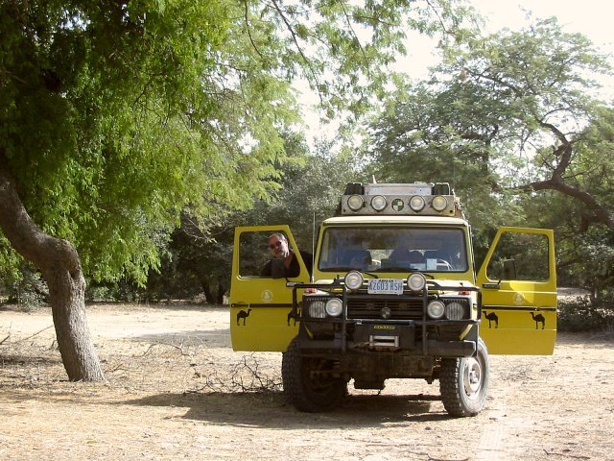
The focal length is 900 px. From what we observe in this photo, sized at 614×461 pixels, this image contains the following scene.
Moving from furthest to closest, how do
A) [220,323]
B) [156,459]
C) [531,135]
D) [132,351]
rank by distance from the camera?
[220,323] → [531,135] → [132,351] → [156,459]

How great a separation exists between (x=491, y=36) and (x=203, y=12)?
3.85 meters

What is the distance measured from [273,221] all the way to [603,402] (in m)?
26.2

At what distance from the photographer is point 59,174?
11.8 metres

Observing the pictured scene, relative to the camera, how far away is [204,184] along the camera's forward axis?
1449cm

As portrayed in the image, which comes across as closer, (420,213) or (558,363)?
(420,213)

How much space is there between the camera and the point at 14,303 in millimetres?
32812

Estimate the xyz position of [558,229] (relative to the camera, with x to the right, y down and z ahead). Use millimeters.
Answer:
(7026, -40, 25109)

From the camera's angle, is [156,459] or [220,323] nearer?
[156,459]

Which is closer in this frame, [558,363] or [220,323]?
[558,363]

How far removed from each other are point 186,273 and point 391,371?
3067cm

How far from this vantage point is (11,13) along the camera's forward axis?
11.7 meters

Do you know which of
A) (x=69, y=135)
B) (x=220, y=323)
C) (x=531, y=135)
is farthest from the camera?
(x=220, y=323)

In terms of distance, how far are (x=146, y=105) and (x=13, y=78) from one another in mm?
1766

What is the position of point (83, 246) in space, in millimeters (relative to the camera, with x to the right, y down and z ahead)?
(-3547, 252, 14312)

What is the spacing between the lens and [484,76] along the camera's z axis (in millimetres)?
23109

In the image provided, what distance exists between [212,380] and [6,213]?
3806 mm

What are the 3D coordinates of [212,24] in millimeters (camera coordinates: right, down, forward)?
(-1166, -2540, 11109)

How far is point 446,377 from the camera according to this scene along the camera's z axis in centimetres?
926

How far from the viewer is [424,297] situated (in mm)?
9023

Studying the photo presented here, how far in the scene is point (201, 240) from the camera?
1457 inches

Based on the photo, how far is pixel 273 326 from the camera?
1051cm

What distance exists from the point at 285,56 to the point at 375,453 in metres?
6.91
